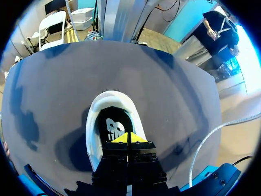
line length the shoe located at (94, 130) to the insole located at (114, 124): 3 cm
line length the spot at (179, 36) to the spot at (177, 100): 255 cm
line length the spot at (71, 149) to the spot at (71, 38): 189 cm
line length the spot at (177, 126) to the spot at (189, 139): 9 cm
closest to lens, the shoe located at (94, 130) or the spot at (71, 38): the shoe located at (94, 130)
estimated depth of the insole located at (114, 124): 12 cm
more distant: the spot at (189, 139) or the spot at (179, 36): the spot at (179, 36)
